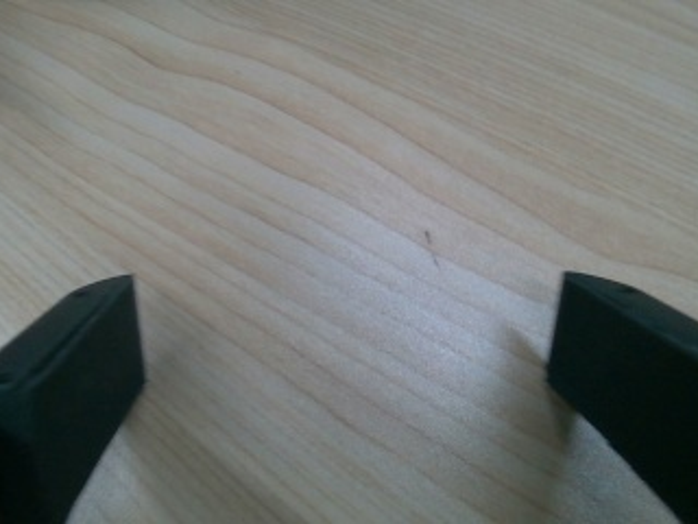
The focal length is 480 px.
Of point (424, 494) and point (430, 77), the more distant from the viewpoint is point (430, 77).
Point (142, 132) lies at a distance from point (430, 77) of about 3 inches.
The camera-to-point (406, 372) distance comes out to 4 inches.
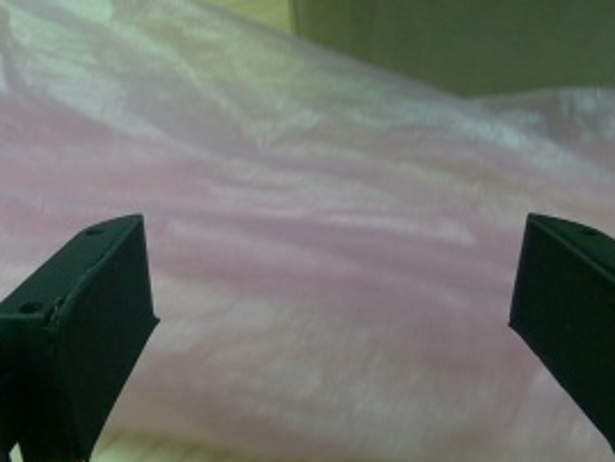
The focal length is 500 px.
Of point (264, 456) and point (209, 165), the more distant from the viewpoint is point (209, 165).
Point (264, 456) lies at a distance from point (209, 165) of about 4 inches.
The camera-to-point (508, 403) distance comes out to 6 inches.
